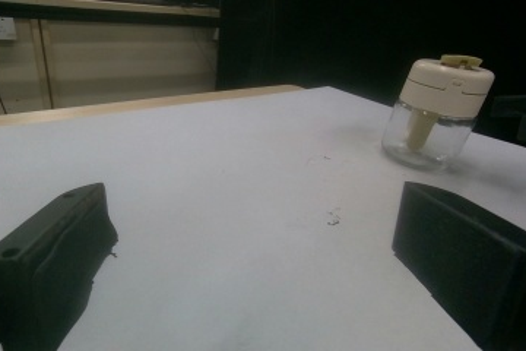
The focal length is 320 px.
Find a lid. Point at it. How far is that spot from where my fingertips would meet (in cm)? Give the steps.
Where the fingertips would meet: at (247, 196), depth ≈ 11.4 cm
Lid: at (447, 85), depth ≈ 32.8 cm
Forward = object depth - fingertip depth = 32.8 - 11.4 = 21.4 cm
Right of the fingertips ≈ 22.7 cm
Down from the fingertips ≈ -10.2 cm
Distance = √(forward² + right² + down²) = √(21.4² + 22.7² + (-10.2)²) = 32.8 cm
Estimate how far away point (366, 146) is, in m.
0.421
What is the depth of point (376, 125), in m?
0.501
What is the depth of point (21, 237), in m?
0.065
